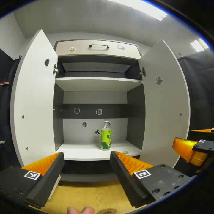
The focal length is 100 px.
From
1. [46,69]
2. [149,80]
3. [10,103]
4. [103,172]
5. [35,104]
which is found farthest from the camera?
[103,172]

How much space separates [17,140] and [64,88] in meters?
0.52

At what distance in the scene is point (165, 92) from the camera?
337 millimetres

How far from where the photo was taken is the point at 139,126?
551 millimetres

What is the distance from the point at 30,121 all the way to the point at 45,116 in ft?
0.36

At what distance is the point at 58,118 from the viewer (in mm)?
521

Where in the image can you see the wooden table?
(80, 196)

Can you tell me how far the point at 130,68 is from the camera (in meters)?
0.65

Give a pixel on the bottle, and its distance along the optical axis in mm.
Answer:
(105,135), 539 mm

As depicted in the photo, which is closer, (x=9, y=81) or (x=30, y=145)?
(x=30, y=145)

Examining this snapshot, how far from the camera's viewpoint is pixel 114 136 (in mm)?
714

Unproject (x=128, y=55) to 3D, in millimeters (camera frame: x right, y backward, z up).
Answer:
(147, -495, 355)

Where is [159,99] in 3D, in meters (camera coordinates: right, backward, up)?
(0.238, -0.377, 0.038)

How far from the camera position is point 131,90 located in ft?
2.23

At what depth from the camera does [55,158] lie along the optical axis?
0.373 ft

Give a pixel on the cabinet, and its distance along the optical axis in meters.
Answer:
(95,86), 0.594 meters

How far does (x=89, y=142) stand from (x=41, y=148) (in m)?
0.46

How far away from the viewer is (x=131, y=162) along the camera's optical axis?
0.350ft

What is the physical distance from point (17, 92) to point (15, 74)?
1.10m

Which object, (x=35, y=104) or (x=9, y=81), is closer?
(x=35, y=104)
